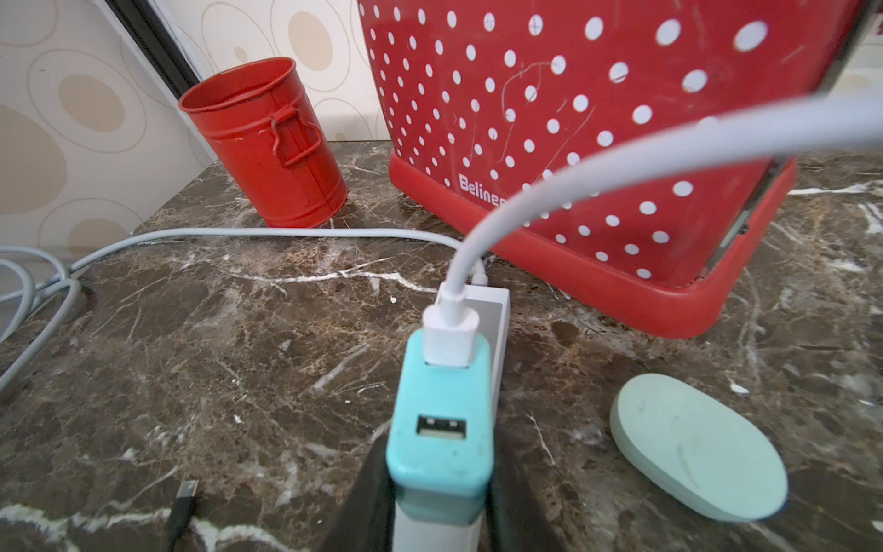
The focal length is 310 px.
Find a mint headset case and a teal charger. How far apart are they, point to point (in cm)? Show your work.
Mint headset case: pixel (697, 454), depth ≈ 12.5 cm
Teal charger: pixel (442, 430), depth ≈ 7.7 cm
Offset in the image plane ≈ 10.9 cm
Depth offset = 12.5 − 7.7 = 4.8 cm
Straight-line distance = √(offset in the image plane² + depth offset²) = √(10.9² + 4.8²) = 11.9 cm
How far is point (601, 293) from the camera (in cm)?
17.6
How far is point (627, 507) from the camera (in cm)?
13.8
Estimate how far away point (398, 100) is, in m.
0.227
